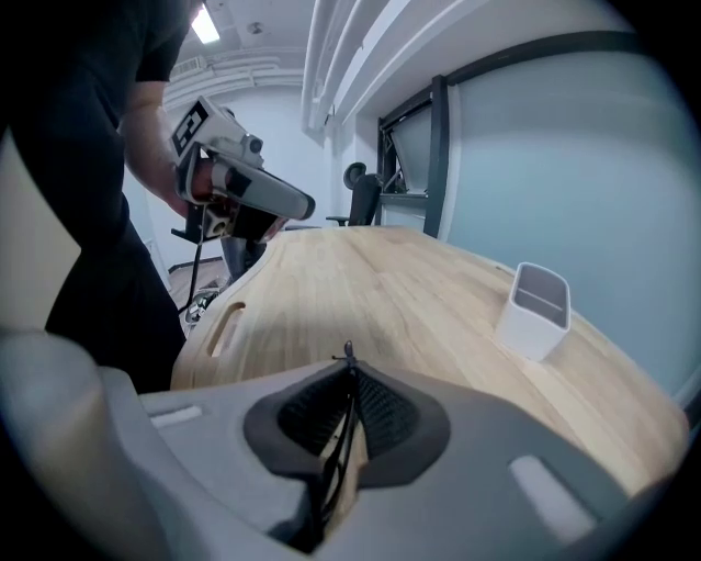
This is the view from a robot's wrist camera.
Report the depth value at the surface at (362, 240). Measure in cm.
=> approx. 63.0 centimeters
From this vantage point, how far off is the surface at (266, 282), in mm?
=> approx. 338 millimeters
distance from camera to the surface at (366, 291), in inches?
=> approx. 12.2 inches
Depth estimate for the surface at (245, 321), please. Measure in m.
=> approx. 0.230 meters
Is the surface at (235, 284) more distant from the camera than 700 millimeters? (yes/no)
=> no
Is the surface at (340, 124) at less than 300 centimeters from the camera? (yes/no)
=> yes
